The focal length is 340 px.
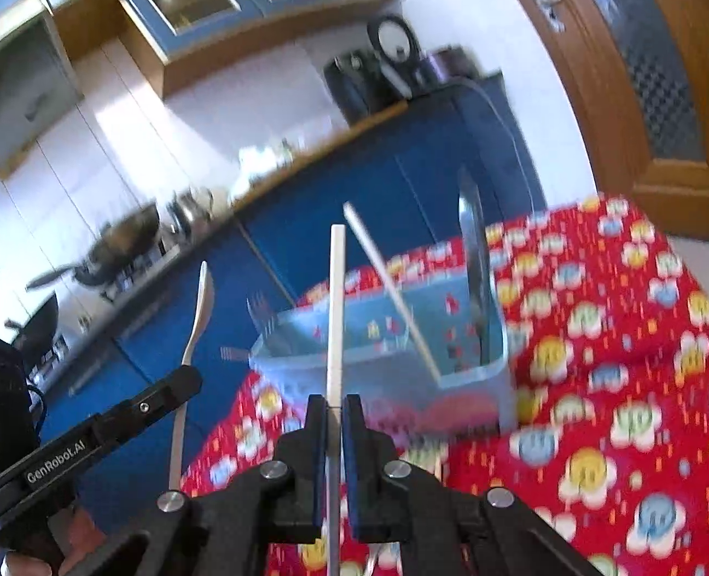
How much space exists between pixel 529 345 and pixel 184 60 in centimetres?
115.0

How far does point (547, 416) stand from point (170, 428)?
747 millimetres

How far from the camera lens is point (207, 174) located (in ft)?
3.599

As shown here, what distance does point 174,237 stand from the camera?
1.047 m

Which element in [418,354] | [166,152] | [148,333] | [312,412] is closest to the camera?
[312,412]

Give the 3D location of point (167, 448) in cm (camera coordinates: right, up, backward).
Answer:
(-43.9, -37.2, -63.3)

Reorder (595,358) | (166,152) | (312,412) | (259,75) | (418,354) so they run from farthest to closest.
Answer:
(259,75), (166,152), (595,358), (418,354), (312,412)

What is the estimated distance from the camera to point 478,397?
0.194m

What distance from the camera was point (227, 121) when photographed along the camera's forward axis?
43.63 inches

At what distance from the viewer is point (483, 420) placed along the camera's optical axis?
20.8 cm

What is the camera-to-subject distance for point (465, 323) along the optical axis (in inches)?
9.36

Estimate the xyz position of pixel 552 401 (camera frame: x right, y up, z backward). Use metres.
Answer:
(0.160, -0.086, -0.223)

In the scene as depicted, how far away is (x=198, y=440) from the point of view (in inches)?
27.36

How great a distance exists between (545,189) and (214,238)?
142.5 cm

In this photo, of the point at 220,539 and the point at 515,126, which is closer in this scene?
the point at 220,539

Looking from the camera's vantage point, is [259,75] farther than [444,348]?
Yes

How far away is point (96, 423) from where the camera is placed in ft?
0.349

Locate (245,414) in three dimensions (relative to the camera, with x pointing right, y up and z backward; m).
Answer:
(-0.144, -0.166, -0.404)

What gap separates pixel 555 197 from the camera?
1331 mm

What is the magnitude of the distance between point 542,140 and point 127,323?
5.288 ft

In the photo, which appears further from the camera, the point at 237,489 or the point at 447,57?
the point at 447,57

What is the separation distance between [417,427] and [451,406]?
36 mm

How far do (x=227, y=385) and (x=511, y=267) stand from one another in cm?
65.4
